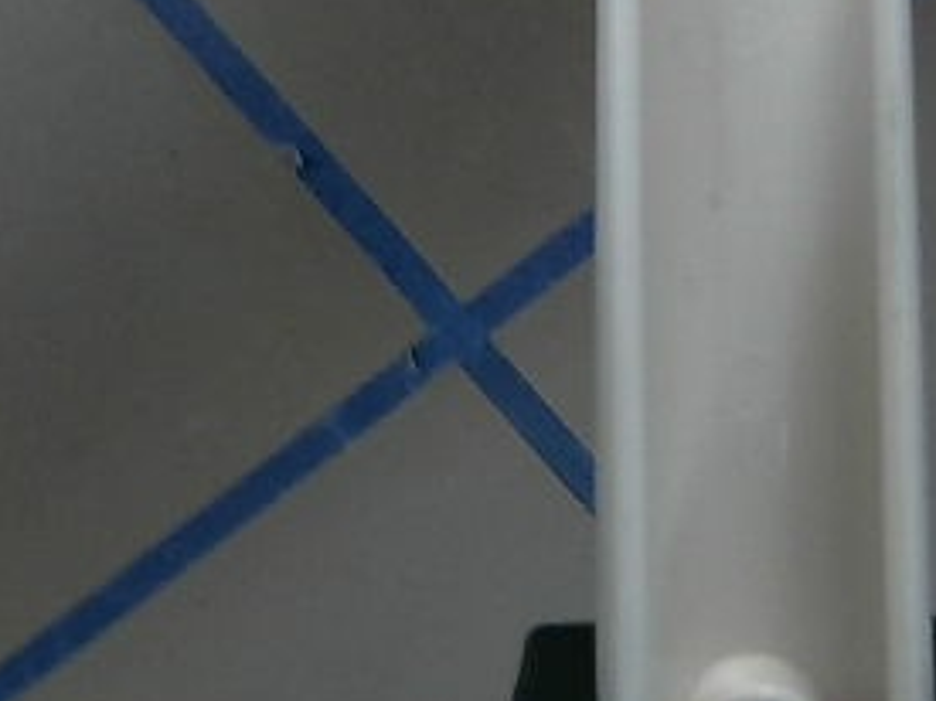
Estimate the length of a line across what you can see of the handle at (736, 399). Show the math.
Real size: about 2.9 cm
Endpoints: (604, 399), (920, 399)
Size in the image = 920 - 604 = 316 px
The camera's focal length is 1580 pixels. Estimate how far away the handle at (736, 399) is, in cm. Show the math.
Depth = focal length * real size / size in the image = 1580 * 2.9 / 316 = 14.5 cm
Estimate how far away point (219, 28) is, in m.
0.367
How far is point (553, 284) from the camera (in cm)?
38.0
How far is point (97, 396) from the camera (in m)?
0.383
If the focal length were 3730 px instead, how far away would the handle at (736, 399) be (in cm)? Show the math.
Depth = focal length * real size / size in the image = 3730 * 2.9 / 316 = 34.2 cm
